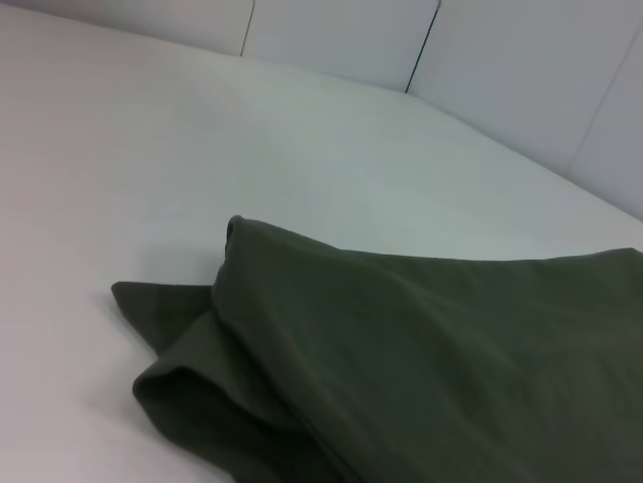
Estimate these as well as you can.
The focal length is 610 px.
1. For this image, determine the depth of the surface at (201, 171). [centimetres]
~49.8 centimetres.
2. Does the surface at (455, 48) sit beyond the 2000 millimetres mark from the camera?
No.
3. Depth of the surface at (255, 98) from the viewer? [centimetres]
~78.8 centimetres.
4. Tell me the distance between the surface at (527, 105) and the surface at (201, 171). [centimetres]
~74.3 centimetres.
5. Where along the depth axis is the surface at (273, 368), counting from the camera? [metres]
~0.245 metres.
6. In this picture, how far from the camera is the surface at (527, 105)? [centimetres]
~105.5 centimetres.
